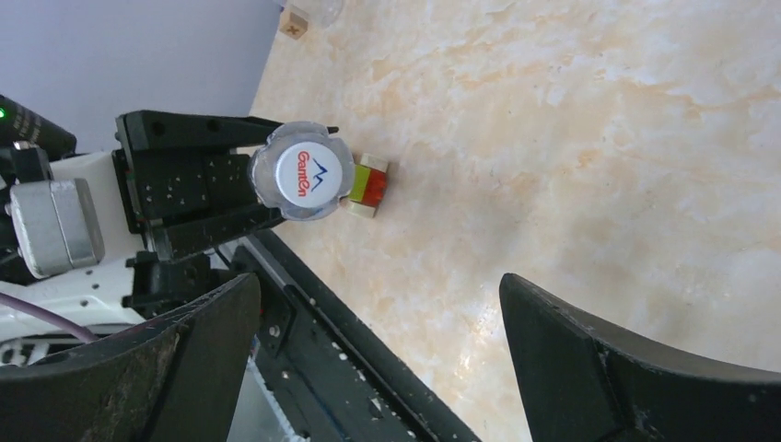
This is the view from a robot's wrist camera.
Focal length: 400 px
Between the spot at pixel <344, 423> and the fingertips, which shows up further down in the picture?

the spot at pixel <344, 423>

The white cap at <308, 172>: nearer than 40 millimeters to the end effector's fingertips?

no

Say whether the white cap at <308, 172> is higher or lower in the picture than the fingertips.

higher

